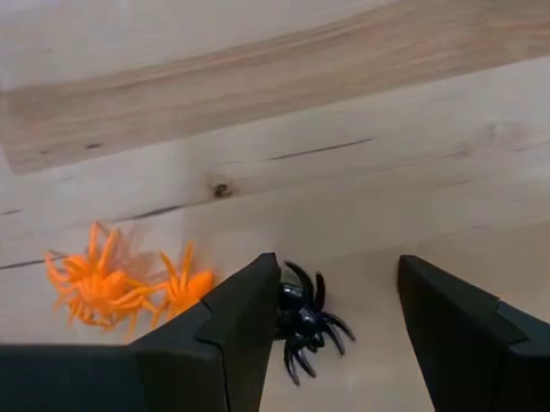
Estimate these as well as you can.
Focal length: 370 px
closest to cam between the point at 479,134 and the orange spiders seen at 114,283?
=> The point at 479,134
How far away from the viewer does the black spider seen at 306,322 sit? Round it.
=> 0.11 m
Checking: how far is the point at 194,23 from my camera right now? Round it.
=> 0.10 m
Along the viewing direction, how far away is the point at 474,364? Round it.
=> 0.06 m
